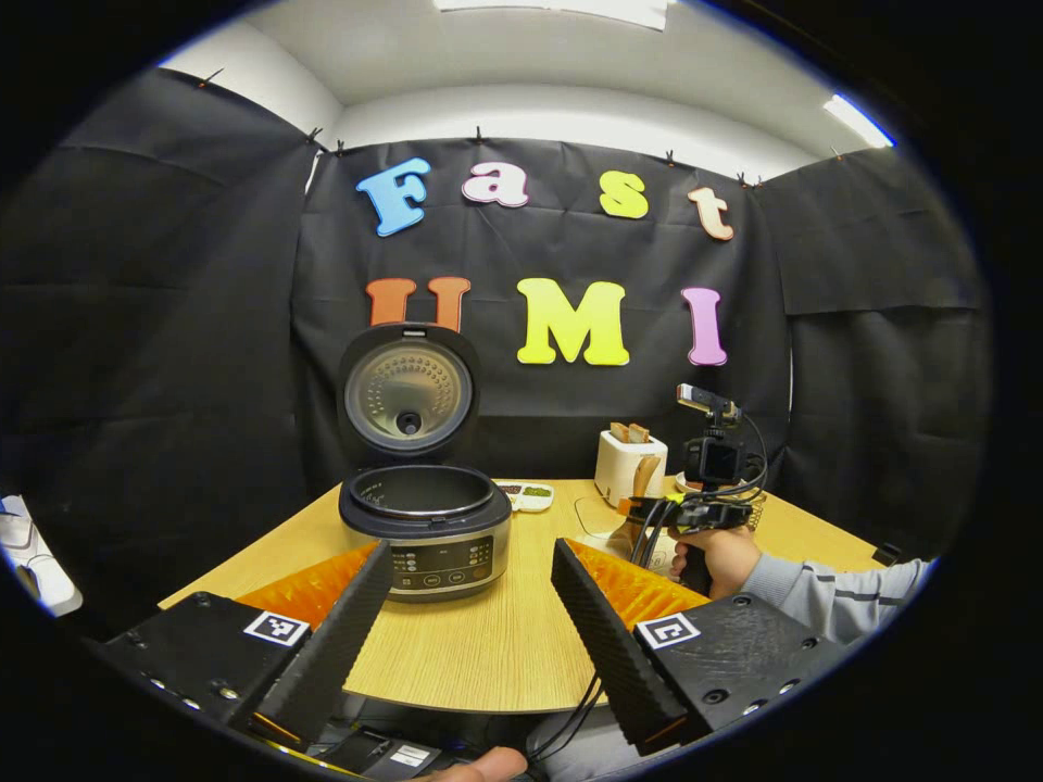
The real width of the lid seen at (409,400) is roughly 8.2 inches.
